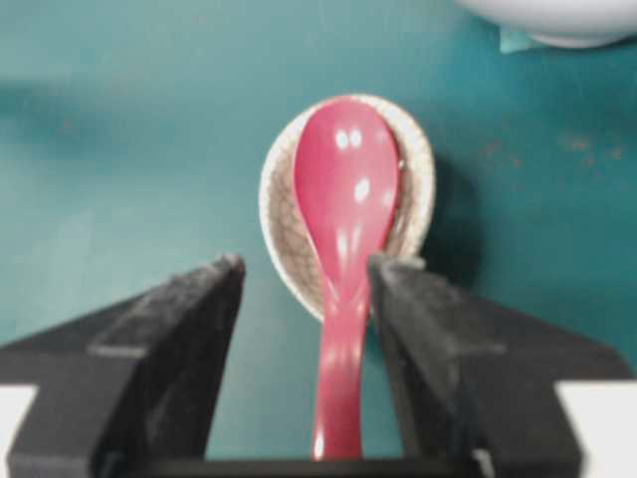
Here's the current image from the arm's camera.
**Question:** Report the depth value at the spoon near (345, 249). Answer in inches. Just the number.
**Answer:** 9

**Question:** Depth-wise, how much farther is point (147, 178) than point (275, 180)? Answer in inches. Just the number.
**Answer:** 2

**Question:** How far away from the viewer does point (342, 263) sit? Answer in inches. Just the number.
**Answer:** 9

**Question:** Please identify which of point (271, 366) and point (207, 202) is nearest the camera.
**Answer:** point (271, 366)

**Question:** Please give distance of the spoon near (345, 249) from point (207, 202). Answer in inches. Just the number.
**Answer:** 3

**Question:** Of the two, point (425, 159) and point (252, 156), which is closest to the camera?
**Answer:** point (425, 159)

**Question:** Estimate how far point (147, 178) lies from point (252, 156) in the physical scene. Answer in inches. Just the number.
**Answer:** 2

